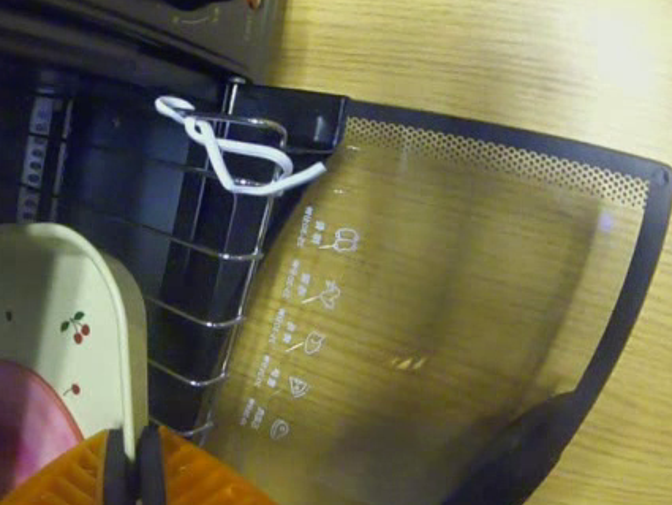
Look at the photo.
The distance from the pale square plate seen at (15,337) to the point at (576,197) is 21.7 centimetres.
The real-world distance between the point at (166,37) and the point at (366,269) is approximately 12.5 centimetres.
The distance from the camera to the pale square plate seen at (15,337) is 16.0 centimetres.
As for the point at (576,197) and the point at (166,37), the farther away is the point at (576,197).
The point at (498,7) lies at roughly 17.7 centimetres from the camera.
